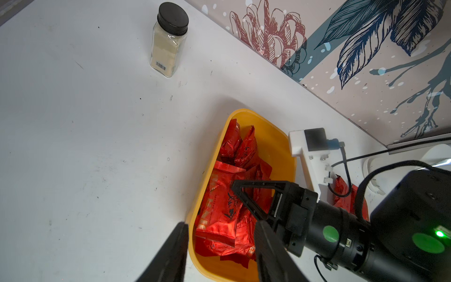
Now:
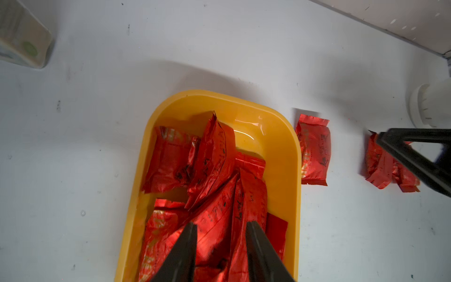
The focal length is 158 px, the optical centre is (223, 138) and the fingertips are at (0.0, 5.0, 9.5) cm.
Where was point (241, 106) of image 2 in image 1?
[268, 125]
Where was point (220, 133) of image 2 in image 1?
[255, 138]
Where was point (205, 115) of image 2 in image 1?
[248, 127]
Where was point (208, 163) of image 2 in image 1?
[248, 149]
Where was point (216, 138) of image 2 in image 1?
[253, 138]
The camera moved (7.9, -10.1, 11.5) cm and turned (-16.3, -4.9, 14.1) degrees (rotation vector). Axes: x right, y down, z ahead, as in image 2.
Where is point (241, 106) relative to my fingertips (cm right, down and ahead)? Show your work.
Same point in image 1: (268, 125)
Lens distortion: small
With the camera's turn undone = (268, 125) rotated by (16.3, 4.9, -14.1) degrees = (276, 63)
Shift in y = 63 - 106 = -43 px
Pixels from centre = 63 - 138 = -75 px
Depth = (focal length · move down - pixels from centre · move ahead) / shift = (158 · (-10.1) - (-75) · 11.5) / (-43) = (-1595.8 - (-862.5)) / (-43) = -733.3 / (-43) = 17.1 cm
Right of the camera ≈ 2.0 cm
Down from the camera ≈ -3.2 cm
From the fingertips = (right, down, depth) - fingertips = (2.0, -3.2, 17.1) - (0.0, 5.0, 9.5) = (2.0, -8.2, 7.6) cm
Between the fingers? no
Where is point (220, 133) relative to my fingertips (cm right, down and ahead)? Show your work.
Same point in image 1: (255, 138)
Lens distortion: small
With the camera's turn undone = (255, 138) rotated by (16.3, 4.9, -14.1) degrees = (264, 81)
Shift in y = 81 - 133 = -52 px
Pixels from centre = 81 - 138 = -57 px
Depth = (focal length · move down - pixels from centre · move ahead) / shift = (158 · (-10.1) - (-57) · 11.5) / (-52) = (-1595.8 - (-655.5)) / (-52) = -940.3 / (-52) = 18.1 cm
Right of the camera = (x - centre x) · depth / focal length = (220 - 223) · 18.1 / 158 = -0.3 cm
Down from the camera = (y - centre y) · depth / focal length = (133 - 138) · 18.1 / 158 = -0.6 cm
From the fingertips = (right, down, depth) - fingertips = (-0.3, -0.6, 18.1) - (0.0, 5.0, 9.5) = (-0.3, -5.6, 8.6) cm
Between the fingers? no
